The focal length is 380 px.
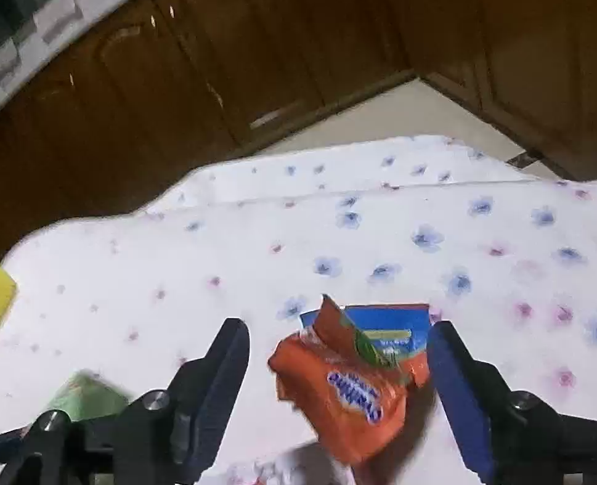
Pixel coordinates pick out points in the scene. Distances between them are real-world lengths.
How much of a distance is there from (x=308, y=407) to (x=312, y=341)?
0.95 inches

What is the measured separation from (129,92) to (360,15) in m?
0.80

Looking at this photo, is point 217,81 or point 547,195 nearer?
point 547,195

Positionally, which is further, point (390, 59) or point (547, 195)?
point (390, 59)

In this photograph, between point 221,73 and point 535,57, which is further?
point 221,73

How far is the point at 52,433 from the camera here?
0.205ft

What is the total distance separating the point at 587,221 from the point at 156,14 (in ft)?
3.94

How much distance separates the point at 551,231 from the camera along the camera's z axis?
15.5cm

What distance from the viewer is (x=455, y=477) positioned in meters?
0.11

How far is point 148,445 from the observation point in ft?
0.20

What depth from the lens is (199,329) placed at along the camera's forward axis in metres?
0.22

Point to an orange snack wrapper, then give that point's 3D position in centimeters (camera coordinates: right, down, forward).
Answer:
(355, 396), at (1.7, 4.9, 11.3)

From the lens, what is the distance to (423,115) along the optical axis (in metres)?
1.07

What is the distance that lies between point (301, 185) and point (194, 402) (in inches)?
12.24

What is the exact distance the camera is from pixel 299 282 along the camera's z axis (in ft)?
0.68

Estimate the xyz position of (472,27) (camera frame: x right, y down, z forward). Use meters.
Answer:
(0.402, -0.509, 0.720)

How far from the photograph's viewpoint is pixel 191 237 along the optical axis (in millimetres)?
286

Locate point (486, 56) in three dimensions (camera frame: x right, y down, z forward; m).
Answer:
(0.440, -0.443, 0.741)
